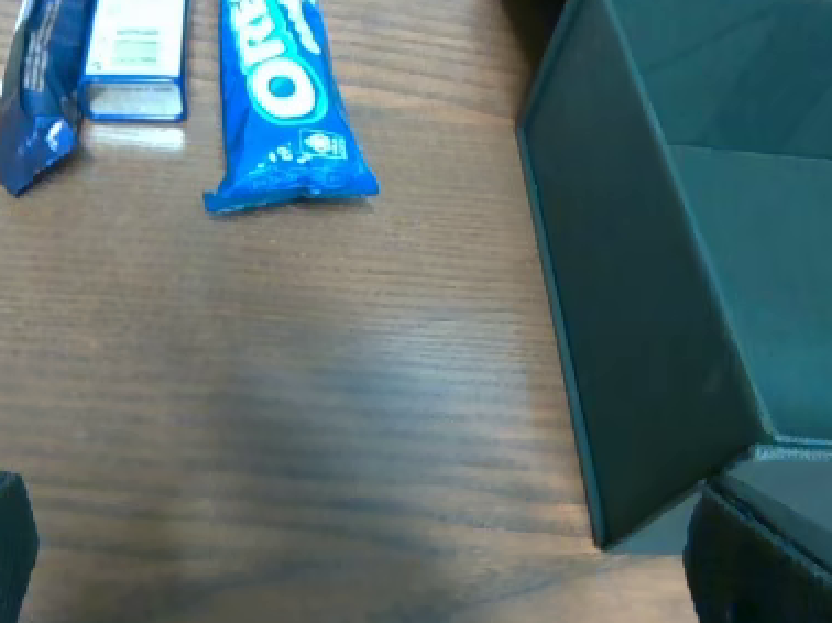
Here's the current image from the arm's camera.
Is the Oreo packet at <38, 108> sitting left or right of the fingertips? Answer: left
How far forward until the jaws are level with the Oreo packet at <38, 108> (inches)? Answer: 6.8
